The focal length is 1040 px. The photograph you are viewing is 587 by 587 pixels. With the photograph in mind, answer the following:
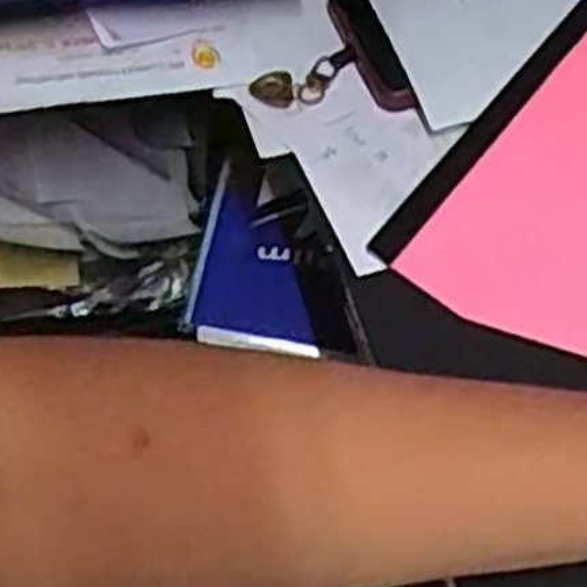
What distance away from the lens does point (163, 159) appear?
0.689 metres

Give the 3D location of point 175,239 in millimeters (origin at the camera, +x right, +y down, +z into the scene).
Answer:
(-75, -35, 669)

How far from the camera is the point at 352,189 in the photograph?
44.5 centimetres

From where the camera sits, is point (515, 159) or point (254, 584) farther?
point (515, 159)

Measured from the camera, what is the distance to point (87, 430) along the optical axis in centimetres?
26.8

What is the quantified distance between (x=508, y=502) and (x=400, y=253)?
0.157 m

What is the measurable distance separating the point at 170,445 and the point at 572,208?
23.5cm

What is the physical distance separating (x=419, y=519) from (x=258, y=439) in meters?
0.050

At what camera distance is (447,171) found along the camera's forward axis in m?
0.439

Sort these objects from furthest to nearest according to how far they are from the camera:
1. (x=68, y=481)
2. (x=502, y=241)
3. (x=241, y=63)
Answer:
(x=241, y=63), (x=502, y=241), (x=68, y=481)

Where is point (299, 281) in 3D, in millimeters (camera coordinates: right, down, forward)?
(4, -7, 576)

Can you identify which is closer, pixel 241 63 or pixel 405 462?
pixel 405 462

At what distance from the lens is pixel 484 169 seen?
1.436 feet

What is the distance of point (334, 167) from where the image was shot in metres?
0.454

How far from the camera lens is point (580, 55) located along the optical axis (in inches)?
18.28

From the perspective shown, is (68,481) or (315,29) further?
(315,29)

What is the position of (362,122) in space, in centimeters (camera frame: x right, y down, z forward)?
(3.1, -7.7, 46.4)

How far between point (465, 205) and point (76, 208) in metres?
0.299

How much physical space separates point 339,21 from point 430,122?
0.071 meters

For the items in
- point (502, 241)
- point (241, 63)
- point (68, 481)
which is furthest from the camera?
point (241, 63)

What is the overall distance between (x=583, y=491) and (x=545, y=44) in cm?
24.9

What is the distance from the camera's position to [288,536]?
0.917 feet

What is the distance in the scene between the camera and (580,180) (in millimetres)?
439
